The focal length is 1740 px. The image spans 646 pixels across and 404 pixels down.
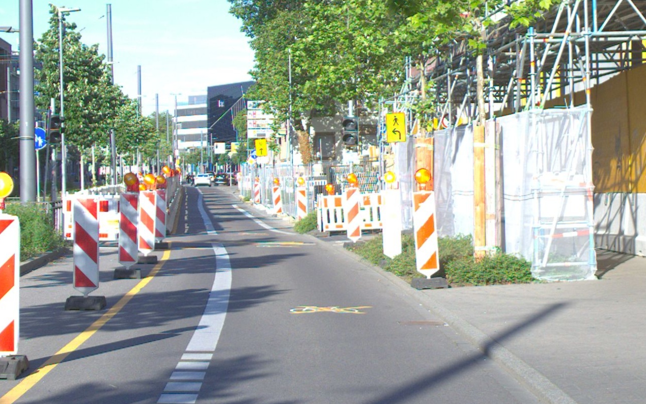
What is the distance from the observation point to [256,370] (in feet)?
44.5

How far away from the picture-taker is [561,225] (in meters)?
22.9

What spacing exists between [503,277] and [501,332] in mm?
6877

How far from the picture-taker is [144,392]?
1211 cm

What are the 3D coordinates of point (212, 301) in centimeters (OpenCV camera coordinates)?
(-131, 117, 2062)

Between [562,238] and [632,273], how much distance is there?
1.24m

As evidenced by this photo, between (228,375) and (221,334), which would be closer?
(228,375)

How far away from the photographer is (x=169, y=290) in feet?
74.0

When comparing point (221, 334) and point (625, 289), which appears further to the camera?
point (625, 289)

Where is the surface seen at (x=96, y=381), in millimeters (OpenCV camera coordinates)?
(-1651, 1300, 12718)

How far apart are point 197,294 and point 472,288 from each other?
344cm

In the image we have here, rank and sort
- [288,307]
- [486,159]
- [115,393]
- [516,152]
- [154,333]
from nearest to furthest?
[115,393], [154,333], [288,307], [516,152], [486,159]

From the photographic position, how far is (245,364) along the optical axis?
13755mm

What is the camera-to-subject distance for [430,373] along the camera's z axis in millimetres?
13427

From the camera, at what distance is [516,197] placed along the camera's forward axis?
25.4m

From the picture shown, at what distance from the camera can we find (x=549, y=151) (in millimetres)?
22908

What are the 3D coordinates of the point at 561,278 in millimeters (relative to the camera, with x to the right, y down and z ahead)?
(3130, 997, 22951)

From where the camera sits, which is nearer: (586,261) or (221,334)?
(221,334)

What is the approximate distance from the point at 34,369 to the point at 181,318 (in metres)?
5.12

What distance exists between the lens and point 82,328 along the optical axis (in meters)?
16.8

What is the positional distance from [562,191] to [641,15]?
4.06 metres

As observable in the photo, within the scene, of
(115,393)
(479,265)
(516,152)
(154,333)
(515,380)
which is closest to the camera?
(115,393)

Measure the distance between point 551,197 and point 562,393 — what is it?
11.3m
